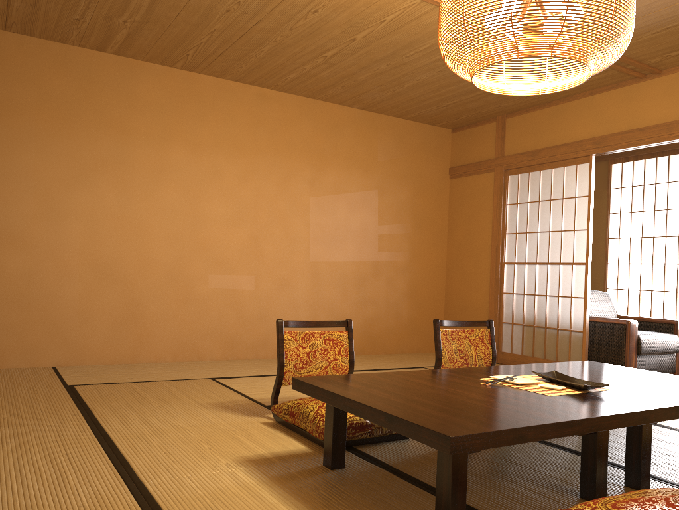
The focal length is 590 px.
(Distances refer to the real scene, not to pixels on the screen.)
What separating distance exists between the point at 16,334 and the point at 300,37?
9.99ft

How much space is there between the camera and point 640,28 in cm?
386

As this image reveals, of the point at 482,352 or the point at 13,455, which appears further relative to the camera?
the point at 482,352

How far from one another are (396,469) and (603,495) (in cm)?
79

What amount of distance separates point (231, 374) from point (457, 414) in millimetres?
2912

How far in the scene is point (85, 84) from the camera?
464 cm

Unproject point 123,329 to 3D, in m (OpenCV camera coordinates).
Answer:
(-1.77, 0.51, 4.81)

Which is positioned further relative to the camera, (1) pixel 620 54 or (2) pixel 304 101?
(2) pixel 304 101

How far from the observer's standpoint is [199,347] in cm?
514

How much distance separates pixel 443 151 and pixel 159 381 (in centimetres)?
403

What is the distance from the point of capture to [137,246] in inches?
191

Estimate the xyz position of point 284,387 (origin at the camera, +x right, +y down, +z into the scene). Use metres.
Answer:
(-0.38, 0.85, 4.13)

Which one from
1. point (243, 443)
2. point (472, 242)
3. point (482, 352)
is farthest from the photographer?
point (472, 242)

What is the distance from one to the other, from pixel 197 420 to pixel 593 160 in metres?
3.95

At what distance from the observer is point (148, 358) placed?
4.92 metres

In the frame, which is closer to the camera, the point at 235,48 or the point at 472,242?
the point at 235,48

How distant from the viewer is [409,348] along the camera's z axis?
20.8ft

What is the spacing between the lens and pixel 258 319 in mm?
5428

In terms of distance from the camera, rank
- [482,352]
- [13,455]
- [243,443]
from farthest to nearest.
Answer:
[482,352] > [243,443] > [13,455]

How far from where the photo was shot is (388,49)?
4387 millimetres

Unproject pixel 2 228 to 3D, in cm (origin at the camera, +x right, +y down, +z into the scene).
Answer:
(-250, -28, 436)

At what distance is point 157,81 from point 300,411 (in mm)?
3338

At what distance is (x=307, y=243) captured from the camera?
5.68 meters
